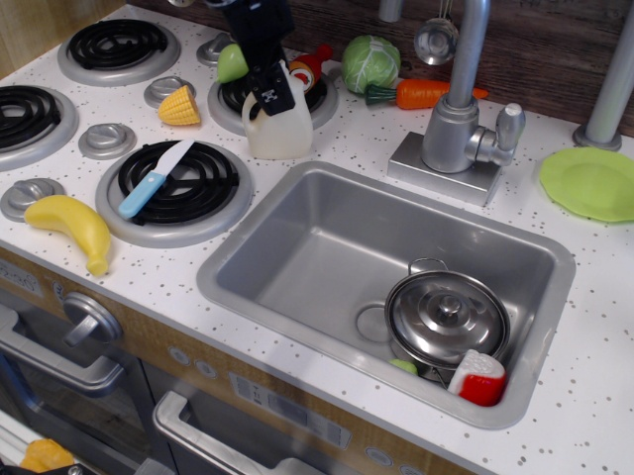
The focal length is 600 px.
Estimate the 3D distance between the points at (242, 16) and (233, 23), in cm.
0.9
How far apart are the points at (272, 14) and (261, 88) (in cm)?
5.6
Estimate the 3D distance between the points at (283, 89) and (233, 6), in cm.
7.5
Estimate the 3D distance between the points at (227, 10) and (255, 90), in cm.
6.4
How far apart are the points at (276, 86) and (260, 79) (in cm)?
2.2
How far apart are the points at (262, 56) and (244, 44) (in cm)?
2.3
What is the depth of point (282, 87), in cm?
48.5
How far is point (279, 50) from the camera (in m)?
0.537
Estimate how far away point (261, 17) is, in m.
0.457
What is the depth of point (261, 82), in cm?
46.8
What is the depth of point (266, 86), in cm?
47.1
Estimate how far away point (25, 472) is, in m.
0.260
